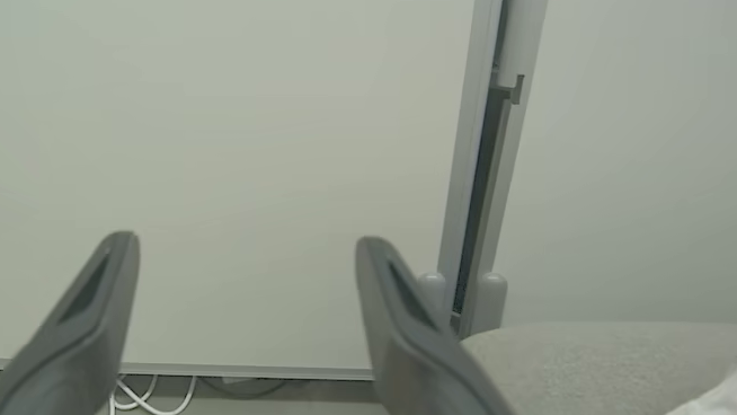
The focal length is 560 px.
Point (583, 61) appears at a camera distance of 27.0 inches.
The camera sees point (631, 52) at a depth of 27.1 inches.
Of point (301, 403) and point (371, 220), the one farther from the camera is point (301, 403).
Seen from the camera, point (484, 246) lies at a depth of 30.2 inches.
